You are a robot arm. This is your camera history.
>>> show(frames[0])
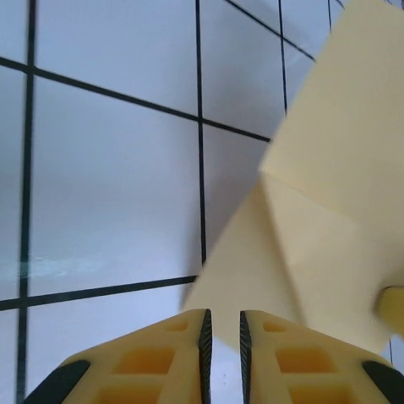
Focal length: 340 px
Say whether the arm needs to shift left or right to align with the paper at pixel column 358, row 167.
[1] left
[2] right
2

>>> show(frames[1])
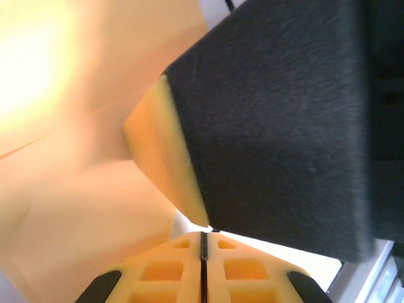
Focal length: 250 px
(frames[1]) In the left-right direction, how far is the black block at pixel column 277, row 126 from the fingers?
right: 1.2 cm

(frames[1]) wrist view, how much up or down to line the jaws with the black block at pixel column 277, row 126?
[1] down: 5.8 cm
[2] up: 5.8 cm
2

